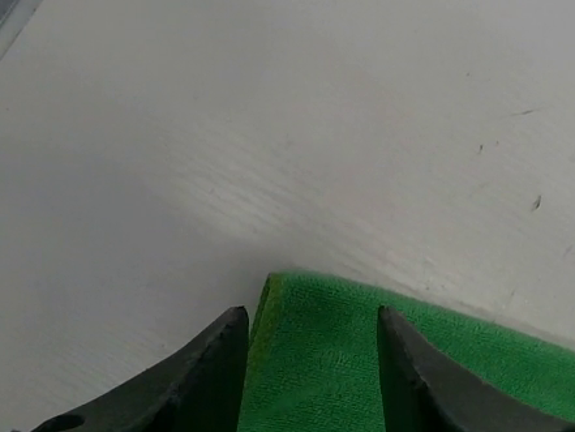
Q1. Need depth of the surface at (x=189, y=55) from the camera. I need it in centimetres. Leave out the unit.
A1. 19.8

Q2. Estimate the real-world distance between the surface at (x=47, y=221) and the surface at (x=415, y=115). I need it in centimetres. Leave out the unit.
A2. 14.4

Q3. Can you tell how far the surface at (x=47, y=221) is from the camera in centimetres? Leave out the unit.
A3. 19.3

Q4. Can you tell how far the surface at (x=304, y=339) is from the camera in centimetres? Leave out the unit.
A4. 19.1

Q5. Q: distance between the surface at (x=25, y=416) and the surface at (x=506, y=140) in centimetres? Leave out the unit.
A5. 21.0

